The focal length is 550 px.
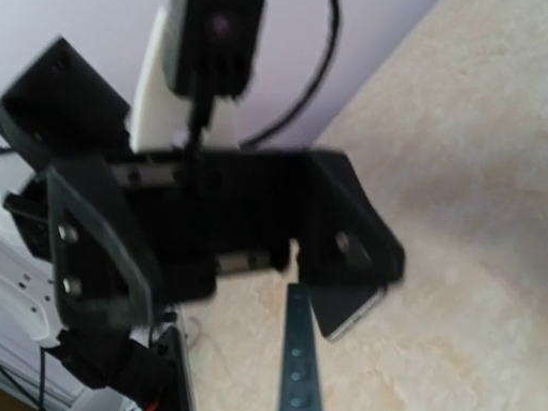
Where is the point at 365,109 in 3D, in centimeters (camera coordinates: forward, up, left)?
(69.5, 12.3, -11.8)

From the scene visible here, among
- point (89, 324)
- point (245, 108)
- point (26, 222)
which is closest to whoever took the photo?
point (89, 324)

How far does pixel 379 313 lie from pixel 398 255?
0.804ft

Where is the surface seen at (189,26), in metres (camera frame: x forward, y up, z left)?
(0.204, 0.069, 0.032)

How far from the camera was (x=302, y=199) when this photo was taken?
0.842ft

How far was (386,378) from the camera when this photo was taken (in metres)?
0.379

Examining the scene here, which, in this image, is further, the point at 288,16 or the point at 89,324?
the point at 288,16

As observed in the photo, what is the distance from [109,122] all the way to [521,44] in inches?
16.39

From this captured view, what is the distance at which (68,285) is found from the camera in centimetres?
19.9

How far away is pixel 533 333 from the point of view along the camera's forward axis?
0.306 metres

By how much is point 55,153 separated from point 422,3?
66.0 cm

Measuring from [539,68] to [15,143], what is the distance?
1.411ft

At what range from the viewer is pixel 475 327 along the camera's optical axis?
1.129 feet

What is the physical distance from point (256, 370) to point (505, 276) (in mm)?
263

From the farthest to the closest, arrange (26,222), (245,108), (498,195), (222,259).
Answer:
(245,108), (498,195), (26,222), (222,259)

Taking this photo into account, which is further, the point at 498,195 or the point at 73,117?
the point at 498,195

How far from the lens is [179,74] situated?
0.702 ft

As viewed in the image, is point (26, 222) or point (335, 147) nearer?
point (26, 222)

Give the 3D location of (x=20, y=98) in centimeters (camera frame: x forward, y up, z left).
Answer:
(25.9, 5.4, 12.7)

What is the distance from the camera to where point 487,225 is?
1.294 ft

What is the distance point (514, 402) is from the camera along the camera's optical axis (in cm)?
28.7

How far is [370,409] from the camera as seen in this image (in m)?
0.371

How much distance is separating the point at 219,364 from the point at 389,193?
254 mm
